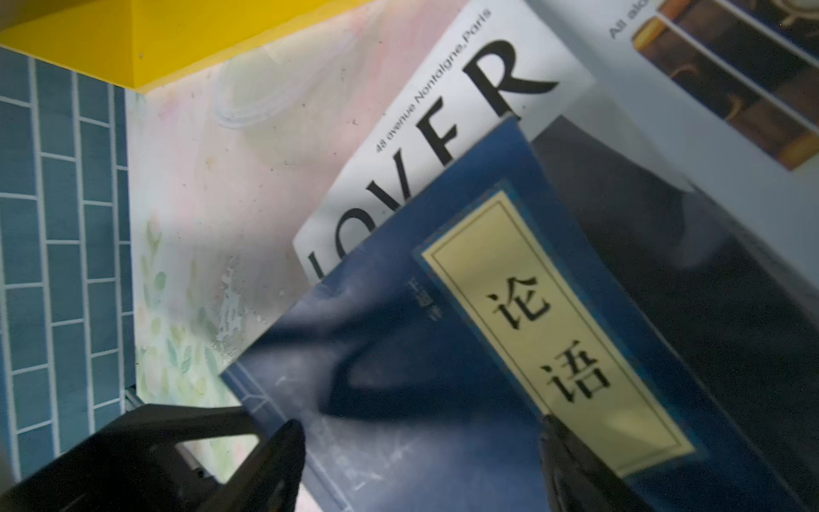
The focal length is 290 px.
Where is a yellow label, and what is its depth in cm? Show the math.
Pixel: (490, 262)
Opposite edges: (517, 379), (595, 321)
Size in the image = √((595 − 517)² + (379 − 321)²) = 97 px
True size ≈ 3.1 cm
Depth = focal length × true size / size in the image = 290 × 3.1 / 97 = 9.3 cm
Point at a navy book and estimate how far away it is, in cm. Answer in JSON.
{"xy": [473, 326], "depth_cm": 10.3}
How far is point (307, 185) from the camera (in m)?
0.245
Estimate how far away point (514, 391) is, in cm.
10.2
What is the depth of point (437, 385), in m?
0.110
